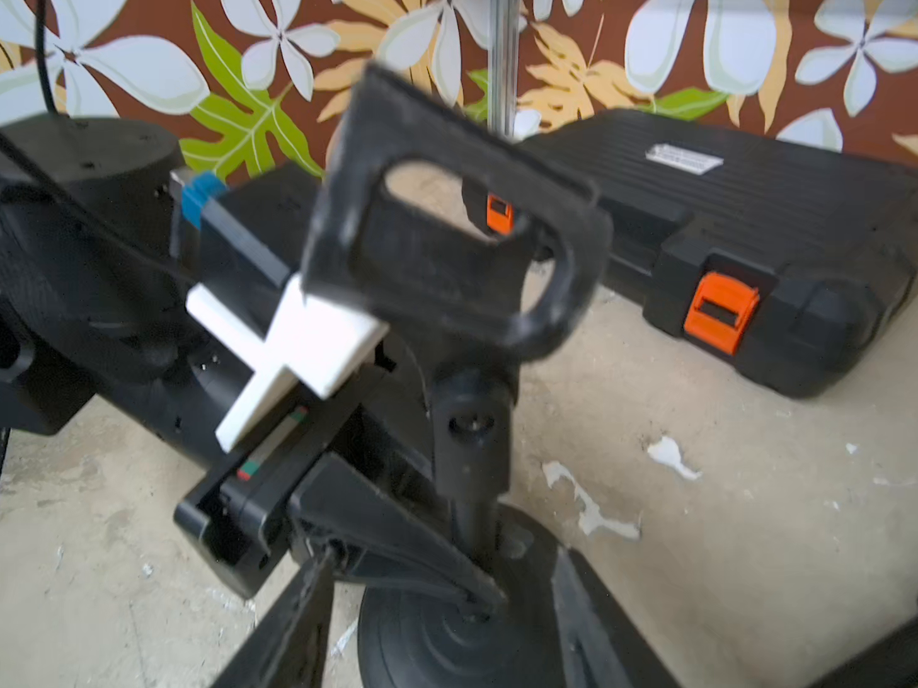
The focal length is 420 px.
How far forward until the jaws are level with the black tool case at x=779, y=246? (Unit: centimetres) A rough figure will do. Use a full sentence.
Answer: In the gripper's forward direction, the gap from the tips to the black tool case at x=779, y=246 measures 23 centimetres.
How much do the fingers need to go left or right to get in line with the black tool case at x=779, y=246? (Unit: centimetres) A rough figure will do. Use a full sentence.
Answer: I need to move sideways to line up with the black tool case at x=779, y=246, and the move is 23 centimetres to the right.
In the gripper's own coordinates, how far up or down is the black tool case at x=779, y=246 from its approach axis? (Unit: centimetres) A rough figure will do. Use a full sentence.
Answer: To line the gripper up with the black tool case at x=779, y=246 in its own frame, it must move 1 centimetre up.
